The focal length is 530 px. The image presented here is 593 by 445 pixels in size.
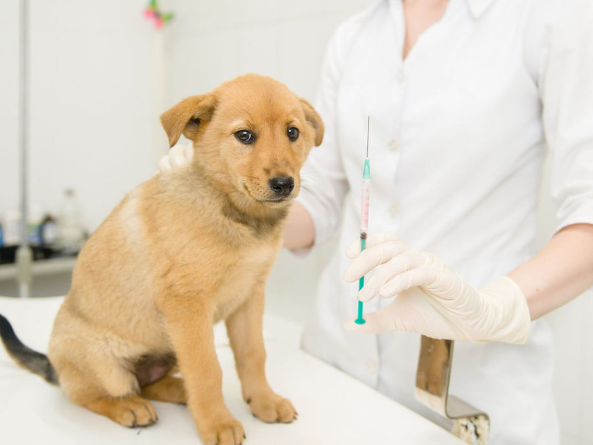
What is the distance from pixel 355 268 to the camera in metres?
0.91

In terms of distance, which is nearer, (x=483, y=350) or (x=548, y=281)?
(x=548, y=281)

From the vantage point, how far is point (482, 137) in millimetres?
1251

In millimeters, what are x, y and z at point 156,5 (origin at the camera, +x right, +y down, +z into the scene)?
(-877, -1360, 3368)

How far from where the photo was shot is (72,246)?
3212mm

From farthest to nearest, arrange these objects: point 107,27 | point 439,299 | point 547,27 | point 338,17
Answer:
point 107,27, point 338,17, point 547,27, point 439,299

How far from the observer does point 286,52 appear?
2502 millimetres

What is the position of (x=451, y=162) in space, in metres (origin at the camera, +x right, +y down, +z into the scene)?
(0.38, -0.15, 1.29)

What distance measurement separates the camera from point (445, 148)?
130 cm

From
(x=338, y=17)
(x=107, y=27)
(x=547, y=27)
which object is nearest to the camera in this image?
(x=547, y=27)

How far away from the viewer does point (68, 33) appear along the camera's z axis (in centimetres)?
329

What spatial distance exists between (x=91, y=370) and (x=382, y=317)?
0.60m

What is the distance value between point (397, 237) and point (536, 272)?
0.34 m

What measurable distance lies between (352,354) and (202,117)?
2.60ft

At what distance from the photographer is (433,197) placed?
133cm

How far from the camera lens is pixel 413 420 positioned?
1.11m

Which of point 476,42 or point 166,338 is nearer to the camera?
point 166,338

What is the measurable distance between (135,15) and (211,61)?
0.94m

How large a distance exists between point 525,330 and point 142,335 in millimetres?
792

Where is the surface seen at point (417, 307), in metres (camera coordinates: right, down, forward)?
(0.25, 0.17, 1.07)

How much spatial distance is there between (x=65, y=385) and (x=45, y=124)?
8.40ft

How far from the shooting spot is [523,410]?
123 centimetres

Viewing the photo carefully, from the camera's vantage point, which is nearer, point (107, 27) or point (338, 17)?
point (338, 17)
